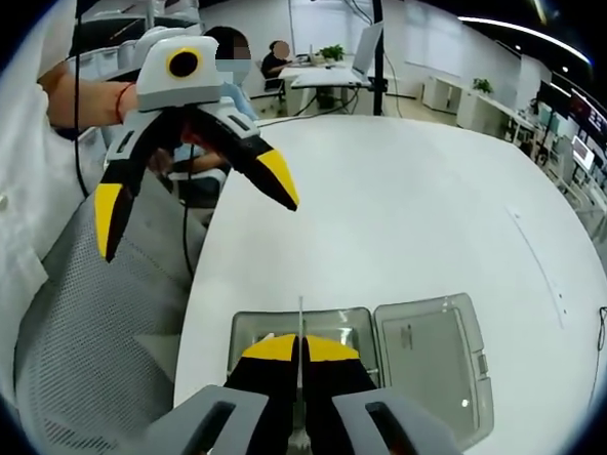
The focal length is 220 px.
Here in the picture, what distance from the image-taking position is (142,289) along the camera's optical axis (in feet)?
0.63

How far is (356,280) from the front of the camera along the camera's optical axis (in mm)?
234

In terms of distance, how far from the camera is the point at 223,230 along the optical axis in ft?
0.99

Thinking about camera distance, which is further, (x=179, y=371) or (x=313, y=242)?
(x=313, y=242)

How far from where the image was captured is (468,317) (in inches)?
6.22

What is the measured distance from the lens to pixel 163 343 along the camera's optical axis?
188 mm

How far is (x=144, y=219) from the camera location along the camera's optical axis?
215 millimetres

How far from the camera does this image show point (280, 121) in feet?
1.99

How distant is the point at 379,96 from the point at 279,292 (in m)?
0.86

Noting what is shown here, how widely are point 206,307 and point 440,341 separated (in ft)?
0.81

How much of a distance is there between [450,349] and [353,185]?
0.932 feet

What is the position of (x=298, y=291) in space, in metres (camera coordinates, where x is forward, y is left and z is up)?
(0.229, 0.005, -0.070)

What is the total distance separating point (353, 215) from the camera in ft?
1.00

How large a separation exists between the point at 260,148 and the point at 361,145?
371 mm

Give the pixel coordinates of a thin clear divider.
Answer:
(301, 315)

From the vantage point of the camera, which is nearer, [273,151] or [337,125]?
[273,151]

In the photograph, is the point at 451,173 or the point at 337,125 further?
the point at 337,125

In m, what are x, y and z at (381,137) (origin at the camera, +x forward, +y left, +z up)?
(0.497, -0.200, 0.232)
